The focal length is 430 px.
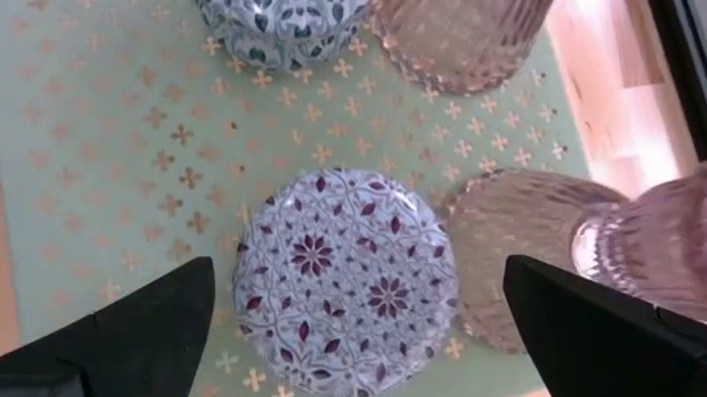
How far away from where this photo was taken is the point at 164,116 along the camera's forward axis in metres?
0.150

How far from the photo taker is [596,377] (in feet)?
0.262

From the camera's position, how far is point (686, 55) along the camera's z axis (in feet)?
1.208

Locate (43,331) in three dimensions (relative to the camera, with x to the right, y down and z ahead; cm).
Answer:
(-9.9, 4.2, 13.1)

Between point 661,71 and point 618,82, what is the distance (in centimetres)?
4.5

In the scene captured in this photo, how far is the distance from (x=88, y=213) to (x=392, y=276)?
0.103 metres

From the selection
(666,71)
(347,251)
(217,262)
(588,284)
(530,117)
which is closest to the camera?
(588,284)

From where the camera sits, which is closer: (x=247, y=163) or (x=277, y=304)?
(x=277, y=304)

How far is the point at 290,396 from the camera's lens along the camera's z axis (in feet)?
0.471

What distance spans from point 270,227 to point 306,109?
0.210ft

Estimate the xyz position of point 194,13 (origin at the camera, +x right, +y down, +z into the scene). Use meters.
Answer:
(-0.059, -0.069, 0.159)

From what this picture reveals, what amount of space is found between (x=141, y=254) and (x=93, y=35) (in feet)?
0.264

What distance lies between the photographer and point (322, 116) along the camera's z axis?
0.163 metres

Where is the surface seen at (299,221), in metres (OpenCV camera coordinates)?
(-0.014, 0.006, 0.114)

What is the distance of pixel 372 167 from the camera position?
16.4 cm

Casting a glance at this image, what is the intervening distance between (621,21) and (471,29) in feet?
1.000

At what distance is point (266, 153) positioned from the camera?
0.513ft

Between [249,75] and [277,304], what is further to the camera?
[249,75]

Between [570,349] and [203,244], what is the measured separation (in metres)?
0.113

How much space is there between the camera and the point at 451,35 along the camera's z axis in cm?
15.5

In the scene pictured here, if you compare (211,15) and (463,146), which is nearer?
(211,15)

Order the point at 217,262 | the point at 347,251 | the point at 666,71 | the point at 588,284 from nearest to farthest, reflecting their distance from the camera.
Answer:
the point at 588,284
the point at 347,251
the point at 217,262
the point at 666,71

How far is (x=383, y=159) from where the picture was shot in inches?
6.51
